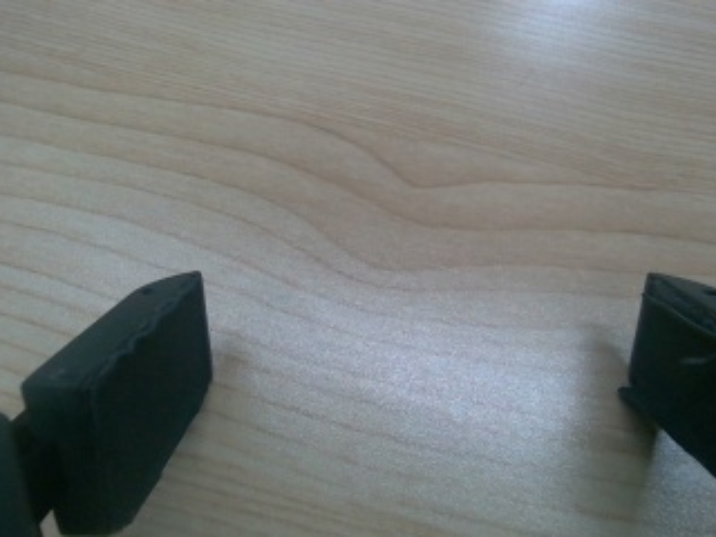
Q1. What depth does the camera see the spot at pixel (x=594, y=312) at in m?
A1. 0.103

Q2. What's the z-distance of the spot at pixel (x=238, y=283) from the camera in m?
A2. 0.110

Q3. what is distance of the spot at pixel (x=1, y=307) to the camera
Answer in m.
A3. 0.110

